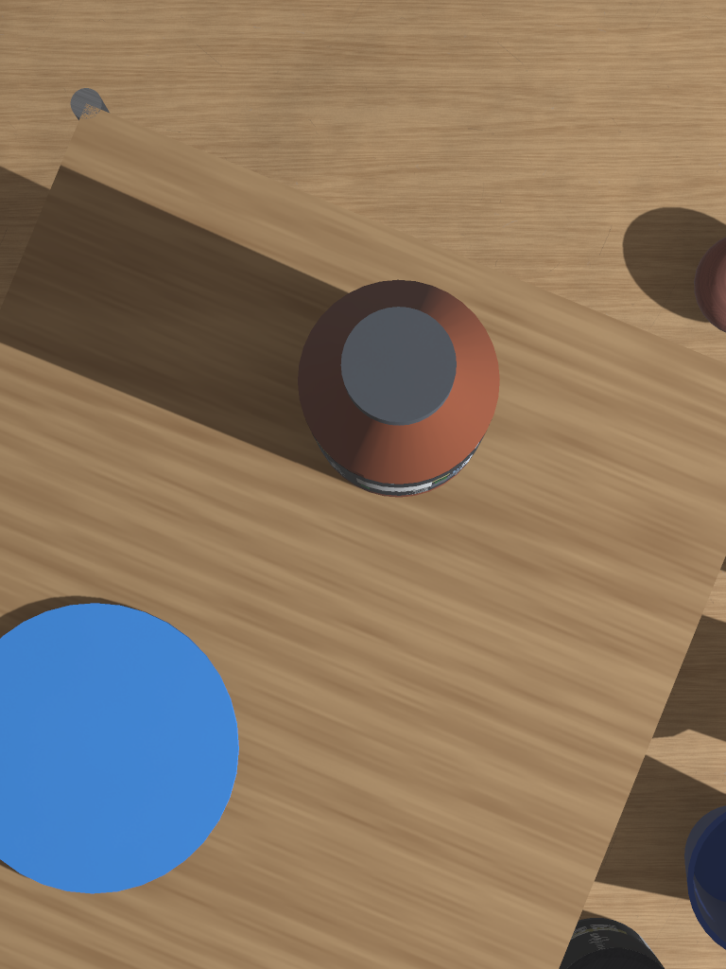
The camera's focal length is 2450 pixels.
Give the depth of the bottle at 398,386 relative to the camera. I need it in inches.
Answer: 25.0
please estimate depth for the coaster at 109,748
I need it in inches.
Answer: 30.9
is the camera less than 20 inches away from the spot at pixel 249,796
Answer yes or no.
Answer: No.
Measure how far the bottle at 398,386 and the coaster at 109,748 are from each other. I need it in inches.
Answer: 8.1
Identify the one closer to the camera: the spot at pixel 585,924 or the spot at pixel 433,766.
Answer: spot at pixel 433,766
